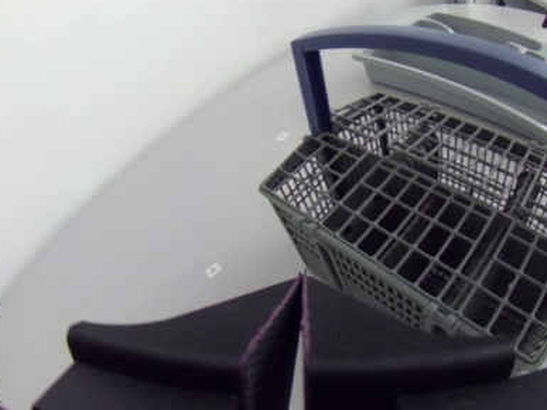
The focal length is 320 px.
<question>How far back from the lens is point x=218, y=212? Answer in a sentence.</question>
<answer>The distance between the camera and point x=218, y=212 comes out to 42.4 cm.</answer>
<question>At what distance from the camera does the basket at x=444, y=238 appear? Answer in a sentence.</question>
<answer>Relative to the camera, the basket at x=444, y=238 sits at a depth of 16.4 cm.</answer>
<question>If I'm looking through this camera, how far away is point x=99, y=174? Answer in a sentence.</question>
<answer>In camera coordinates, point x=99, y=174 has a depth of 60.1 cm.</answer>
<question>Depth estimate for point x=458, y=197, please. Answer in a sentence.</question>
<answer>From the lens, point x=458, y=197 is about 17.0 cm away.</answer>
<question>please estimate depth for point x=482, y=356
Answer in a sentence.</question>
<answer>Point x=482, y=356 is at a depth of 3.3 cm.</answer>
<question>depth of point x=362, y=311
Answer in a sentence.</question>
<answer>As far as I can tell, point x=362, y=311 is 7.0 cm from the camera.</answer>
<question>Could you figure out which of point x=512, y=248 and point x=173, y=140 is farther away? Answer in a sentence.</question>
<answer>For point x=512, y=248 versus point x=173, y=140, the deeper object is point x=173, y=140.</answer>
